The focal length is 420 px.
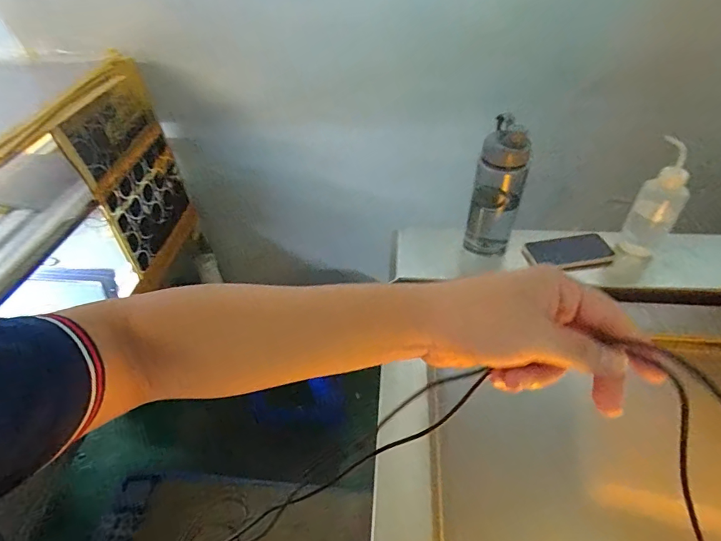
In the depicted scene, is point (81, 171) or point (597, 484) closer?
point (597, 484)

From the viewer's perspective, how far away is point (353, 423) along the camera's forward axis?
0.675 metres

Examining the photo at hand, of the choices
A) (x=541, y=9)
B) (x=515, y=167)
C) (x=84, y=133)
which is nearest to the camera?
(x=515, y=167)

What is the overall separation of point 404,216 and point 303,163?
0.480 meters

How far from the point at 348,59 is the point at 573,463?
124.3 centimetres

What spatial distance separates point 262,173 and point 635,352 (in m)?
1.527

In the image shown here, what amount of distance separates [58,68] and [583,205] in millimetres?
1628

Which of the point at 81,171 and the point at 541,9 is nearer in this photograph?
the point at 81,171

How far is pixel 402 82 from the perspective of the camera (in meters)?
1.454

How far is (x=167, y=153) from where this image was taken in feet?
4.205

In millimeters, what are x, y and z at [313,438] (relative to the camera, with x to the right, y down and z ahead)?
(-76, 271, 677)

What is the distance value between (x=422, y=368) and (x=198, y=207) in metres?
1.290

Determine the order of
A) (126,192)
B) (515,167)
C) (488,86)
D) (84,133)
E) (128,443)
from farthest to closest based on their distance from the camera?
(488,86)
(126,192)
(84,133)
(515,167)
(128,443)

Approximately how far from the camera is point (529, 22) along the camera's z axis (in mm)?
1339

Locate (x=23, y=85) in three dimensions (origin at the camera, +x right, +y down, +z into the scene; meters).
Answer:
(-0.782, -0.428, 0.972)

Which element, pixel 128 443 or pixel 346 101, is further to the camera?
pixel 346 101

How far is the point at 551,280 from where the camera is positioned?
25.5 centimetres

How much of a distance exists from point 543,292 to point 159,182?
4.229 ft

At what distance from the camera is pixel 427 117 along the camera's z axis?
157.0 cm

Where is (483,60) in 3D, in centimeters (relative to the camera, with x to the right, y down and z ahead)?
(41.7, -71.1, 141.8)

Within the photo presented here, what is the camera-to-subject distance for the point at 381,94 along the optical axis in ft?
4.782

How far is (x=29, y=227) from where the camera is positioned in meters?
0.961

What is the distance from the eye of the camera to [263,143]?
152.4 centimetres
